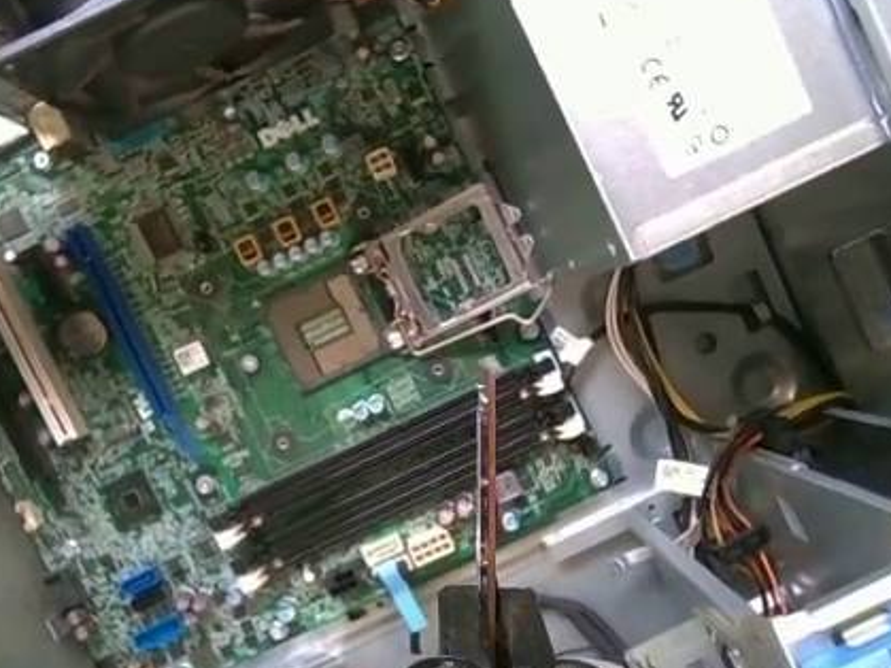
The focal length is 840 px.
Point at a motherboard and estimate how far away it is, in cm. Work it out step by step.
Pixel: (211, 328)
Edges: (6, 486), (531, 248)
Apparent size = √((531 - 6)² + (486 - 248)²) = 576 px
Physical size ≈ 25.1 cm
Depth = focal length · physical size / apparent size = 840 · 25.1 / 576 = 36.6 cm
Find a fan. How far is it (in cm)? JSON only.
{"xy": [141, 5], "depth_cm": 22.8}
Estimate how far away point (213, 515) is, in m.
0.371
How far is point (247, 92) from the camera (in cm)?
36.0
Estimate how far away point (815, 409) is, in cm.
34.1
